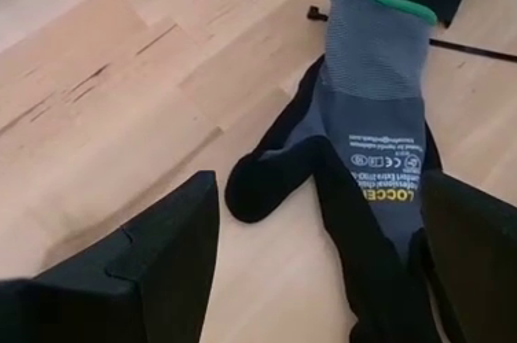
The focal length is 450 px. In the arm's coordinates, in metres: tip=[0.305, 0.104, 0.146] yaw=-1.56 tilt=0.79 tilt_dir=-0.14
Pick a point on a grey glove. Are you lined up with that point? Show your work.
Grey glove: at (371, 139)
Spot straight below the gripper: (264, 262)
Offset right in the picture ≈ 0.059 m
Offset up in the picture ≈ 0.066 m
Picture right, in the arm's axes = (cos(yaw), sin(yaw)) = (cos(-1.56), sin(-1.56)) = (0.011, -1.000)
Picture up, in the arm's axes = (-sin(yaw), cos(yaw)) = (1.000, 0.011)
Move = offset right × picture right + offset up × picture up = 0.059 × (0.011, -1.000) + 0.066 × (1.000, 0.011) = (0.067, -0.058) m
Target = tip + move = (0.305, 0.104) + (0.067, -0.058) = (0.372, 0.046) m
Length of the move = √(0.067² + (-0.058)²) = 0.089 m
Lined up (within 0.02 m)? 0.089 ≥ 0.02, so no
